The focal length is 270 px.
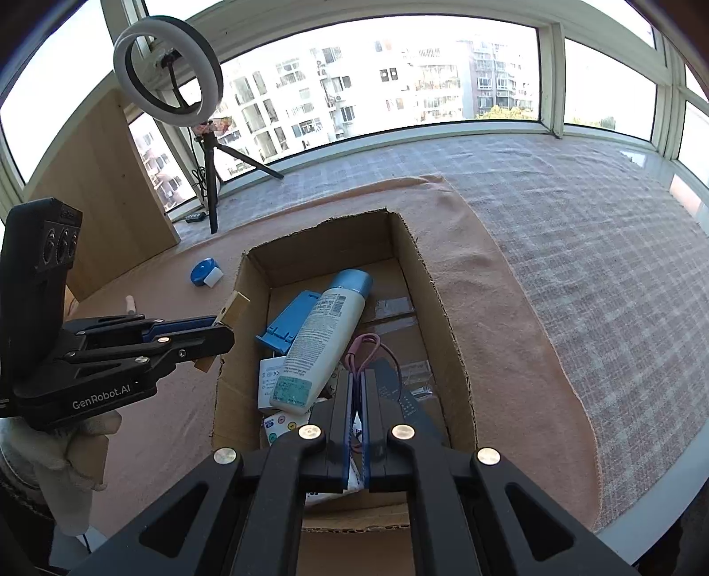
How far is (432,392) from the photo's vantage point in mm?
205

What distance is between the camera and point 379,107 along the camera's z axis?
489 millimetres

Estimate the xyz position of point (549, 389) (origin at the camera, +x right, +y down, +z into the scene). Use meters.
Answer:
(0.165, 0.069, 0.183)

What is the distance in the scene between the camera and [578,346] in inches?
7.74

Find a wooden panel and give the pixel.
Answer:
(102, 208)

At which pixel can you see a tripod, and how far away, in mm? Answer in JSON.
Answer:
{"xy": [208, 146], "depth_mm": 396}

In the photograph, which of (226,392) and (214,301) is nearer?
(226,392)

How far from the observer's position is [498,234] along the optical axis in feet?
0.988

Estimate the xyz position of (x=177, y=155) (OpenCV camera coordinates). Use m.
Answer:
(-0.386, -0.331, 0.431)

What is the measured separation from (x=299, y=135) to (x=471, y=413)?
0.625 metres

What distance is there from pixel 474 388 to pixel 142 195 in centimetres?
65.6

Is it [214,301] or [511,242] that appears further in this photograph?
[214,301]

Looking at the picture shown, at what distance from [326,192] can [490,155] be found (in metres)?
0.333

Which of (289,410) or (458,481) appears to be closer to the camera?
(458,481)

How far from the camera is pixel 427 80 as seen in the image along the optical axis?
17.16 inches

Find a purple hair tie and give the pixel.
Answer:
(366, 350)

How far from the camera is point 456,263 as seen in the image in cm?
28.3

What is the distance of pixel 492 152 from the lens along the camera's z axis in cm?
44.0

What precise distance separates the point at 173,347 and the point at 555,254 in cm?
38.2

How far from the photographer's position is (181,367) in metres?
0.289
